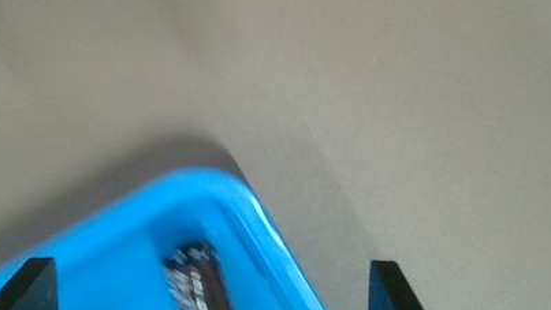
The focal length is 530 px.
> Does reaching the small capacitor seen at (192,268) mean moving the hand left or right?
For the small capacitor seen at (192,268), it's left.
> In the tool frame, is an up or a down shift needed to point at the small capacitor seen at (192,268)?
Move the gripper down.
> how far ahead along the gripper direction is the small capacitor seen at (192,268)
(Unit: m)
Approximately 0.12 metres.
